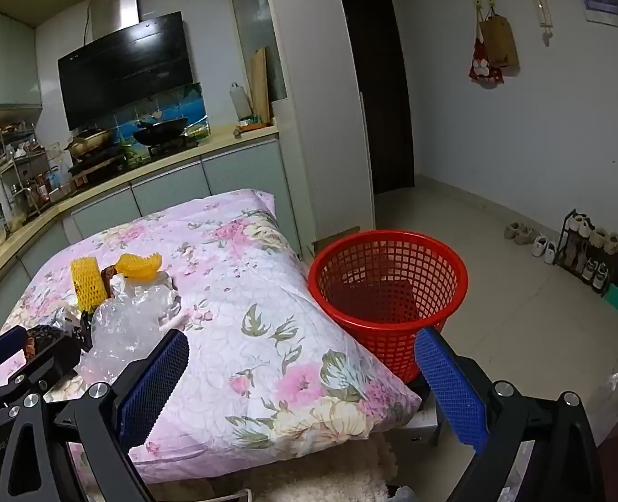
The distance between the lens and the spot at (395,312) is 48 cm.
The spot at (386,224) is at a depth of 187 cm.
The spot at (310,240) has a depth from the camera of 137 cm.
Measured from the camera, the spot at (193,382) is 22 cm away.
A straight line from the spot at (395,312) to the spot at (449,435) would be 53 cm long.
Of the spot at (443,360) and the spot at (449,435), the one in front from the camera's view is the spot at (443,360).
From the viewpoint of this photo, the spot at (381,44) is 178 cm away.
